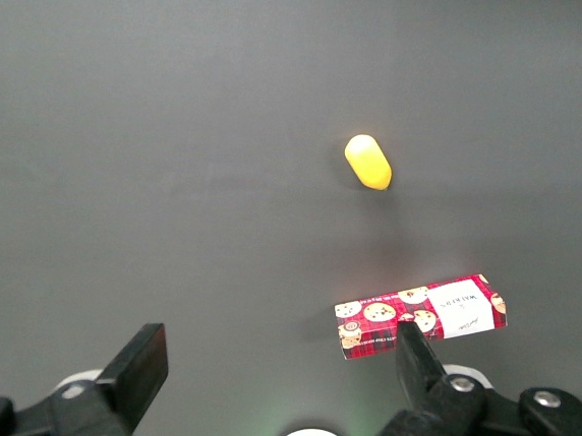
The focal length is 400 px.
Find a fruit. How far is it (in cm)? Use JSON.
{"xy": [367, 162], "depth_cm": 53.8}
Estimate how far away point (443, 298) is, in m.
0.581
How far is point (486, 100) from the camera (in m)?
0.561
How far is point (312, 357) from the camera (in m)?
0.652
